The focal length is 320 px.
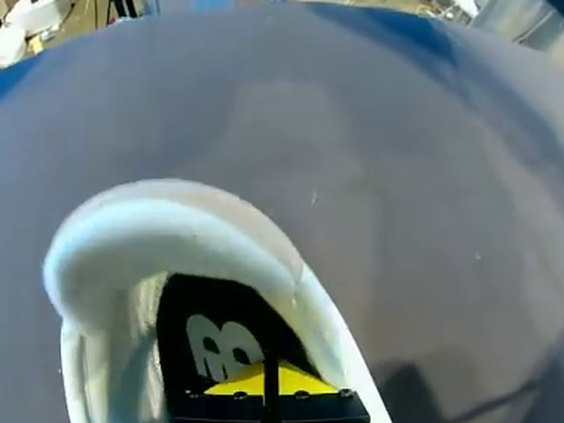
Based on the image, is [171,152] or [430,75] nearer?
[171,152]

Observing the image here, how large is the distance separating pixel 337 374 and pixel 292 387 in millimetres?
15

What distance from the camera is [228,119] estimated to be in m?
0.202

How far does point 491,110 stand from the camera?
242 millimetres

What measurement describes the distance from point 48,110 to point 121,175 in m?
0.111

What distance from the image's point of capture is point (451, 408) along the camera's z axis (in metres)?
0.142

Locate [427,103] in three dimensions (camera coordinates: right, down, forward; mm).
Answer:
(120, -91, 231)

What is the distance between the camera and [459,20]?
141.4cm

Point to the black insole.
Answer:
(223,323)

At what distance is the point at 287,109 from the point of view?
0.210 meters

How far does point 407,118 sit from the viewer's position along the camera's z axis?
220 mm

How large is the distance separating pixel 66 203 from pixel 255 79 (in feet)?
0.518

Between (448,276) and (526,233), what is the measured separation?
95mm

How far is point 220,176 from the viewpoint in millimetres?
185

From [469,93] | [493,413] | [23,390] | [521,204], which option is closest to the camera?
[23,390]

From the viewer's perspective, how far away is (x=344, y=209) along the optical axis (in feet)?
0.606

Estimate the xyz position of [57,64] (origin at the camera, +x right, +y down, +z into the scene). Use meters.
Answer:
(-0.210, -0.146, 0.220)

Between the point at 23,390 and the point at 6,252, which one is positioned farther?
the point at 6,252
